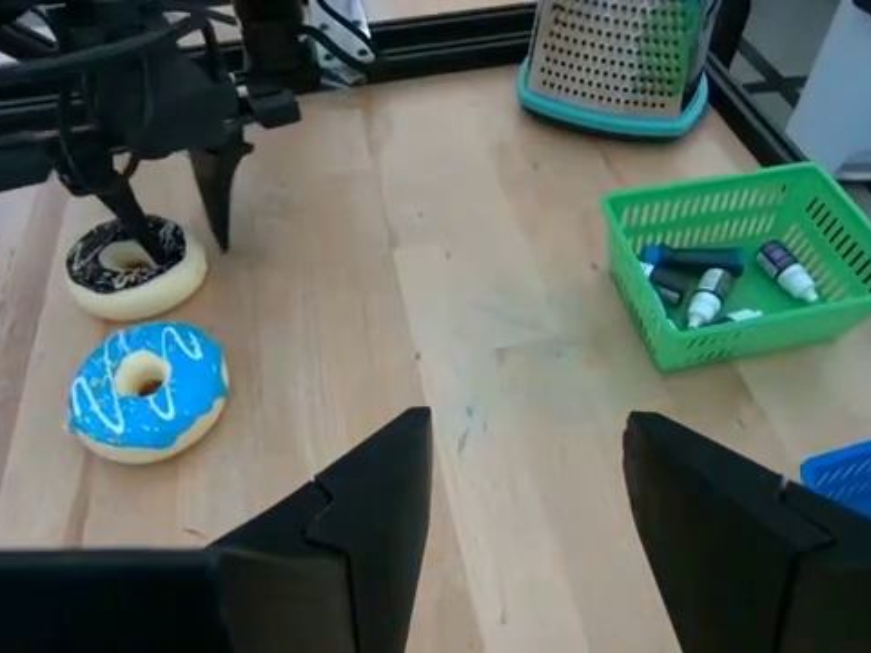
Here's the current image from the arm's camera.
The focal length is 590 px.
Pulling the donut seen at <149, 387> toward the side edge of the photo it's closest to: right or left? left
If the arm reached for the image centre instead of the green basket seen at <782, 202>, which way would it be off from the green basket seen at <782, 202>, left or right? left
